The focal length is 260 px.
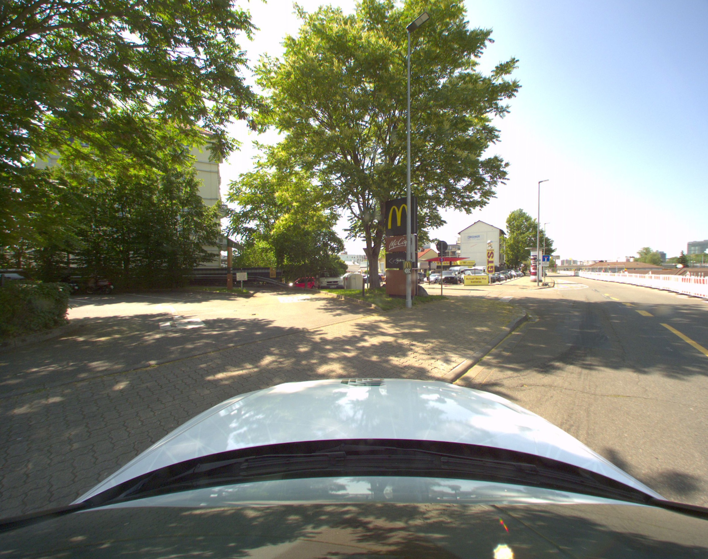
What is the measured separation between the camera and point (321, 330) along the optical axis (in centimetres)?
620

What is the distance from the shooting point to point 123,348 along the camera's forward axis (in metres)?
4.66

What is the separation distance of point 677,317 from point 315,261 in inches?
664

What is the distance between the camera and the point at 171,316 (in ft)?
27.3

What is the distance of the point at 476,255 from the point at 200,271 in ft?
228

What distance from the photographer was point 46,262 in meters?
15.5

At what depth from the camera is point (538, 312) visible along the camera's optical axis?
32.0ft

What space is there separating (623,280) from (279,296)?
120 ft

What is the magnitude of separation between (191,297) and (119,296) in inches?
163

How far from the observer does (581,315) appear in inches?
353

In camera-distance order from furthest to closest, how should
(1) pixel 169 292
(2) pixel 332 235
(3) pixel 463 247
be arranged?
(3) pixel 463 247 > (2) pixel 332 235 > (1) pixel 169 292

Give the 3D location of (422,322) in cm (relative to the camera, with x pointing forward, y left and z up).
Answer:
(732, -177, -121)

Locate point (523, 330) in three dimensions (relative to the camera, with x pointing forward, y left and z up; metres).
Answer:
(6.97, -4.32, -1.37)

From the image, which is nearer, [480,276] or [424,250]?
[480,276]

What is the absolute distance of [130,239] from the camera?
15.4 m

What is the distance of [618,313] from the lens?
359 inches

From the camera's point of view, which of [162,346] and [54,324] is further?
[54,324]

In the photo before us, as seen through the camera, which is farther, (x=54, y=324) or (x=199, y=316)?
(x=199, y=316)

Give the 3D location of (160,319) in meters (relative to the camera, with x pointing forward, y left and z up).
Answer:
(7.71, 5.77, -1.21)

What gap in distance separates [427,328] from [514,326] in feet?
9.13

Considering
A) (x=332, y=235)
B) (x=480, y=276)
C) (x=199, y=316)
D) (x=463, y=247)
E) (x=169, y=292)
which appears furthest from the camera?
(x=463, y=247)

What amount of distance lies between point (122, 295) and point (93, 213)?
10569mm

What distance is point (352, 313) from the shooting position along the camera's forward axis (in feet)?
27.7
